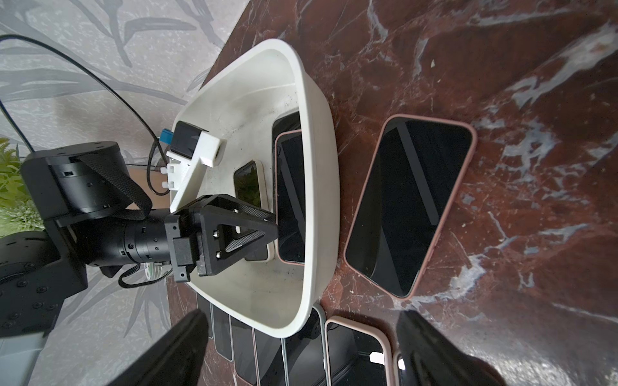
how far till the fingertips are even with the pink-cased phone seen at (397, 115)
15.3cm
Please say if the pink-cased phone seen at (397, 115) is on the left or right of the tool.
right
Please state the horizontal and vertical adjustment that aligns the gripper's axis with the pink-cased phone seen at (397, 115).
8.9cm right, 5.8cm up
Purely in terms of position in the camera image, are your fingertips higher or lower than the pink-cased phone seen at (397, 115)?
lower
